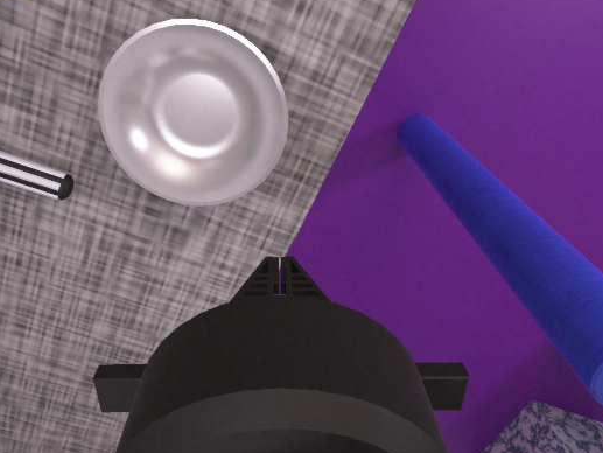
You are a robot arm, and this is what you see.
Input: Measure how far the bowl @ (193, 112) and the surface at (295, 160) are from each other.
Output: 3.3 inches
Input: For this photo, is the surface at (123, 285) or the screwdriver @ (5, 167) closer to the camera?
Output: the screwdriver @ (5, 167)
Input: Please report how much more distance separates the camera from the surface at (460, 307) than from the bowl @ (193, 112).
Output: 42.2 inches
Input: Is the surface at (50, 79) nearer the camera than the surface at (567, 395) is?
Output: yes
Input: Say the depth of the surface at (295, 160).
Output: 13.7 inches
